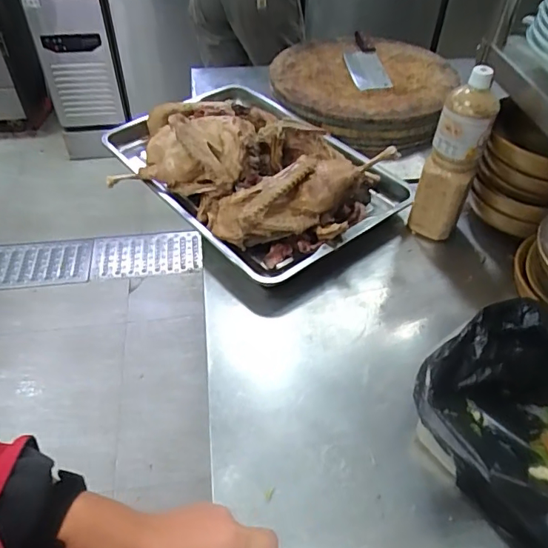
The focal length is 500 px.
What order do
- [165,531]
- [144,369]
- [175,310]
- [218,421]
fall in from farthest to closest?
1. [175,310]
2. [144,369]
3. [218,421]
4. [165,531]

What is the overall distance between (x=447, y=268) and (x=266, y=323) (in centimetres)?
36.2

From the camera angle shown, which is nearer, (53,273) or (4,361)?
(4,361)

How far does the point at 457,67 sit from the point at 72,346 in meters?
1.517

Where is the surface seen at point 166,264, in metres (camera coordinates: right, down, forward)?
(-0.457, -0.042, 2.115)

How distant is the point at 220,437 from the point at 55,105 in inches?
87.71

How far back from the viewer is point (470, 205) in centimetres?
102.0

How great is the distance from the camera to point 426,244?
0.960 meters

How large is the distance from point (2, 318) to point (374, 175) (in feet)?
5.026

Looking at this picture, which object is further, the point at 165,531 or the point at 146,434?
the point at 146,434

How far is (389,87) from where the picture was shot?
3.994 feet

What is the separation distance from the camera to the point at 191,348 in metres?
1.766

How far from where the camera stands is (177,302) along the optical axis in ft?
6.381

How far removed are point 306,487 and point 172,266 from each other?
1.581 meters

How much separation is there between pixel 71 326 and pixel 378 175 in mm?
1323

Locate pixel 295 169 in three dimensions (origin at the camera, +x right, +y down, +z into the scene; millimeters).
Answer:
(39, -189, 900)

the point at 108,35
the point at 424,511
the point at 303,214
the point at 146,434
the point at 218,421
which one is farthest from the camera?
the point at 108,35

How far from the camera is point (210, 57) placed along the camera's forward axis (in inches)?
85.59

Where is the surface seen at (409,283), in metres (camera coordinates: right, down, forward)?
(0.241, 0.018, 0.884)

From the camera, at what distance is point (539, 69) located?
0.757 meters

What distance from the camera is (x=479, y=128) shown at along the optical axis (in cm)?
79.1

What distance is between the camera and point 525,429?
0.660 m
